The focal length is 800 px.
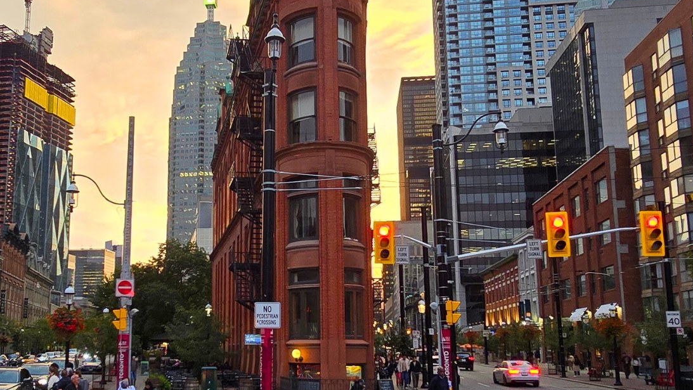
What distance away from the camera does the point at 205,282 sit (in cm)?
7510

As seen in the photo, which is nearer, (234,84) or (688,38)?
(234,84)

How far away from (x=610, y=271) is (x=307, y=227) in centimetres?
5019

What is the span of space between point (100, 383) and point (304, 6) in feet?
90.4

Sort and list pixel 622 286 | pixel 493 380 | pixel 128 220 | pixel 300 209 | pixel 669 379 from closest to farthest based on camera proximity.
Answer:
1. pixel 128 220
2. pixel 300 209
3. pixel 669 379
4. pixel 493 380
5. pixel 622 286

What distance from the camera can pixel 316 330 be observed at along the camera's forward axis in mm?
32330

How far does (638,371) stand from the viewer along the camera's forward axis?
59345 millimetres

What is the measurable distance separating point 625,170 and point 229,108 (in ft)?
127

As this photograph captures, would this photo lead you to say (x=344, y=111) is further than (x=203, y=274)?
No

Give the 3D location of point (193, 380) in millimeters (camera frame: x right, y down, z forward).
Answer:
(-6914, 8277, 35537)

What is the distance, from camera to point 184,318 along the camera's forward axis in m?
51.5

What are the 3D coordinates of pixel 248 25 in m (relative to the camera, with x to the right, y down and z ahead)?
(-6.17, -10.57, 48.91)

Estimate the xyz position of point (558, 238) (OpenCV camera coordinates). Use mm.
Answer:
(5709, 1148, 22607)

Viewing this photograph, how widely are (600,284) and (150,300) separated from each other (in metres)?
42.1

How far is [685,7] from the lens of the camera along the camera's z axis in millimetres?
64569

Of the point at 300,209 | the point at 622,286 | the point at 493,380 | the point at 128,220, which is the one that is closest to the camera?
the point at 128,220

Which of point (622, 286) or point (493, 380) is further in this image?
point (622, 286)

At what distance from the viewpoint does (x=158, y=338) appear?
220ft

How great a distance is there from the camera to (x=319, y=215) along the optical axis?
3262 centimetres

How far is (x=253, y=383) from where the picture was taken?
114ft

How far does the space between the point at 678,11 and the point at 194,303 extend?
150 ft

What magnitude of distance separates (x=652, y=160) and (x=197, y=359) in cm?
4673

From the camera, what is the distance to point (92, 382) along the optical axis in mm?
46858
